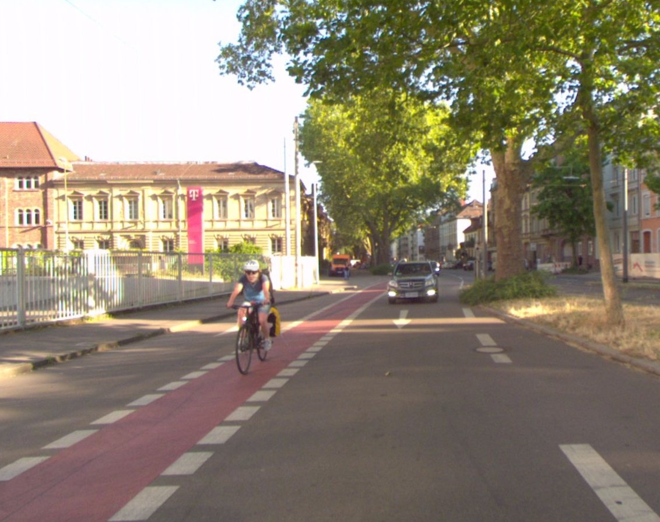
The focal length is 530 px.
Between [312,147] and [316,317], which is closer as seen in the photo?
[316,317]

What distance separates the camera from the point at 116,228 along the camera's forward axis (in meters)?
56.9

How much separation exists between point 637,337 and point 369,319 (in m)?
8.00

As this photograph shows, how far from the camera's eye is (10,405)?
24.6 feet

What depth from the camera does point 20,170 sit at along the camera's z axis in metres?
57.7

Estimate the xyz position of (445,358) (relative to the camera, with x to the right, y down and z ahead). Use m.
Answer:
(2.00, 1.63, 8.69)

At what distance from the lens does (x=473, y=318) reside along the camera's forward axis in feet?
47.3

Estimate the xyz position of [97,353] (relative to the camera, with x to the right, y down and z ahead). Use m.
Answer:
(-4.47, 1.84, 11.20)

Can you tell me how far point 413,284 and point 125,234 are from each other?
44741 mm

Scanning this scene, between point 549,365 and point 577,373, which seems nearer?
point 577,373

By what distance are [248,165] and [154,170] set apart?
379 inches

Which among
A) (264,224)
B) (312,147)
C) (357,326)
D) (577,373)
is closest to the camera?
(577,373)

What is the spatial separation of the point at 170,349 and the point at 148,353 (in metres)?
0.45

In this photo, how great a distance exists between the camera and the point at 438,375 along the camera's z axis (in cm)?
746

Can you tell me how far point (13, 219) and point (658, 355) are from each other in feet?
204

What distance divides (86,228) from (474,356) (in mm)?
55211

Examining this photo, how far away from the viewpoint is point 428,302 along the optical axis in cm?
2048

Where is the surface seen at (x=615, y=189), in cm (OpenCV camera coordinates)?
(2966, -736, 5120)

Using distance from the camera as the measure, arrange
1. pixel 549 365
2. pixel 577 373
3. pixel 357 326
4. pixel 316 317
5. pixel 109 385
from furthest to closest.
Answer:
pixel 316 317, pixel 357 326, pixel 109 385, pixel 549 365, pixel 577 373

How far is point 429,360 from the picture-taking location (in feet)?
28.2

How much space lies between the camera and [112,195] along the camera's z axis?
5716 cm

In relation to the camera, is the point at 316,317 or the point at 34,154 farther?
the point at 34,154

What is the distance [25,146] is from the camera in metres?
59.8
